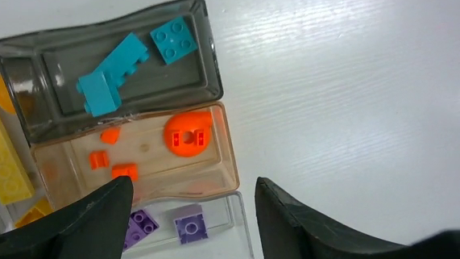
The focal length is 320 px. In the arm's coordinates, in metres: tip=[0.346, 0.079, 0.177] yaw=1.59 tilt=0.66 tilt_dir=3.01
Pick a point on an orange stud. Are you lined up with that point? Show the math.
Orange stud: pixel (99, 160)
Going straight down, the gripper lands at: (180, 126)
Error right in the image ≈ -0.083 m
Error up in the image ≈ -0.033 m
Image right, in the arm's axes = (cos(yaw), sin(yaw)) = (cos(1.59), sin(1.59)) = (-0.019, 1.000)
Image up, in the arm's axes = (-sin(yaw), cos(yaw)) = (-1.000, -0.019)
Move = error right × image right + error up × image up = -0.083 × (-0.019, 1.000) + (-0.033) × (-1.000, -0.019) = (0.035, -0.082) m
Target = tip + move = (0.346, 0.079) + (0.035, -0.082) = (0.381, -0.003) m
Distance to move = √(0.035² + (-0.082)²) = 0.089 m
Lined up (within 0.02 m)? 0.089 ≥ 0.02, so no
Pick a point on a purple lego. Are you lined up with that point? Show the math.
Purple lego: pixel (190, 225)
Going straight down, the gripper lands at: (180, 126)
Error right in the image ≈ 0.007 m
Error up in the image ≈ -0.106 m
Image right, in the arm's axes = (cos(yaw), sin(yaw)) = (cos(1.59), sin(1.59)) = (-0.019, 1.000)
Image up, in the arm's axes = (-sin(yaw), cos(yaw)) = (-1.000, -0.019)
Move = error right × image right + error up × image up = 0.007 × (-0.019, 1.000) + (-0.106) × (-1.000, -0.019) = (0.106, 0.009) m
Target = tip + move = (0.346, 0.079) + (0.106, 0.009) = (0.452, 0.088) m
Distance to move = √(0.106² + 0.009²) = 0.106 m
Lined up (within 0.02 m)? 0.106 ≥ 0.02, so no
